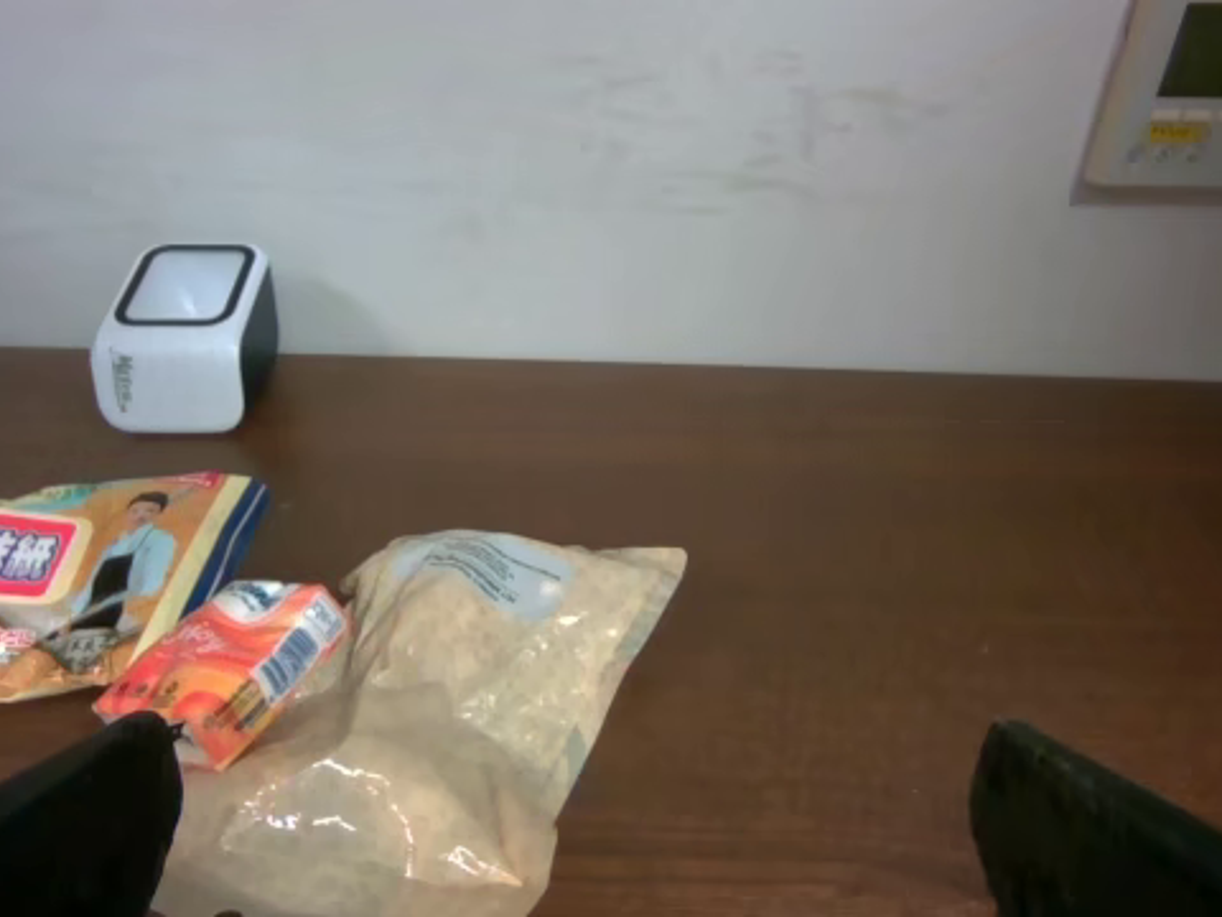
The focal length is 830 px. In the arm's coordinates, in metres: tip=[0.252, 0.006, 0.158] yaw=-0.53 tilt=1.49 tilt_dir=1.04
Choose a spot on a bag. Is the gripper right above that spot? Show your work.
Bag: pixel (380, 816)
Where the gripper would land: below the picture
Error right in the picture ≈ -0.055 m
Error up in the picture ≈ 0.094 m
Picture right, in the arm's axes = (cos(yaw), sin(yaw)) = (cos(-0.53), sin(-0.53)) = (0.863, -0.506)
Picture up, in the arm's axes = (-sin(yaw), cos(yaw)) = (0.506, 0.863)
Move = error right × picture right + error up × picture up = -0.055 × (0.863, -0.506) + 0.094 × (0.506, 0.863) = (0.000, 0.109) m
Goal = tip + move = (0.252, 0.006) + (0.000, 0.109) = (0.252, 0.115) m
Length of the move = √(0.000² + 0.109²) = 0.109 m
Lined up (within 0.02 m)? 0.109 ≥ 0.02, so no
